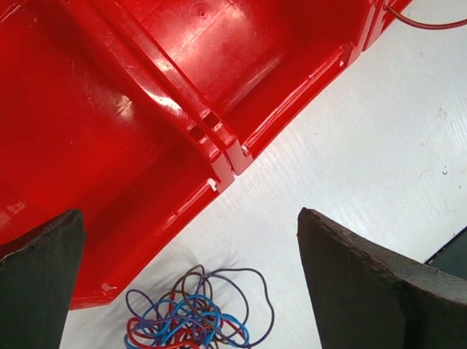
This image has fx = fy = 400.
Along the camera's viewing axis, the red plastic bin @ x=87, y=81 is 25.7cm out.
Relative to the jaws, the side-to-side position of the red plastic bin is 7.1cm to the left.
